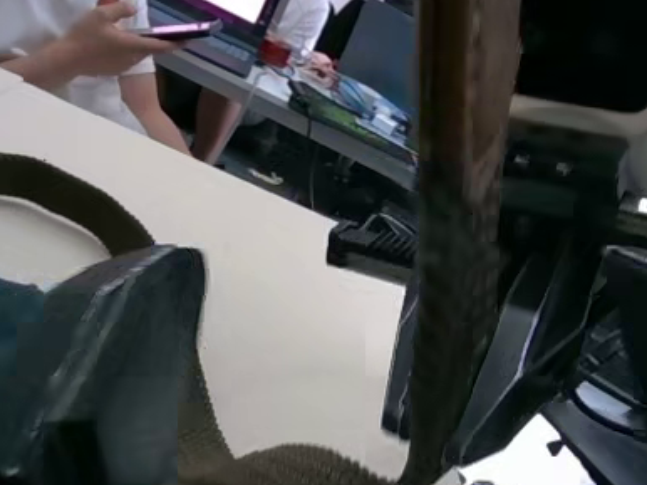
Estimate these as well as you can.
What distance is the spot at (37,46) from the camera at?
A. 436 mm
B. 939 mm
B
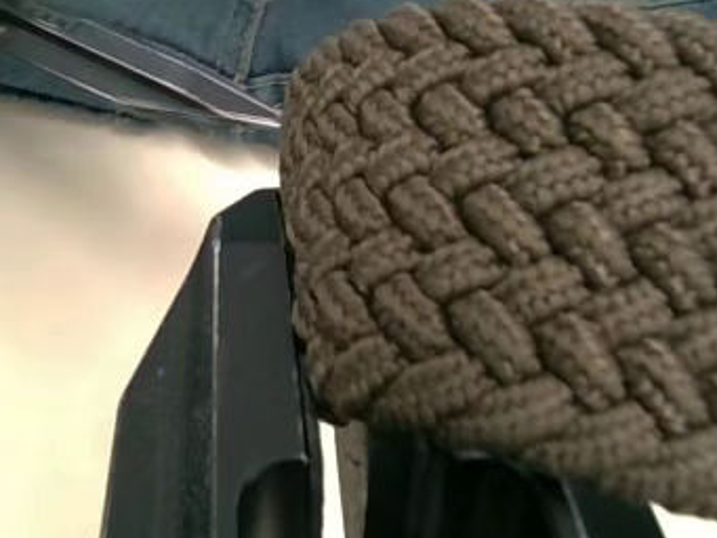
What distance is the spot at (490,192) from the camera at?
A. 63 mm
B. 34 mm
A
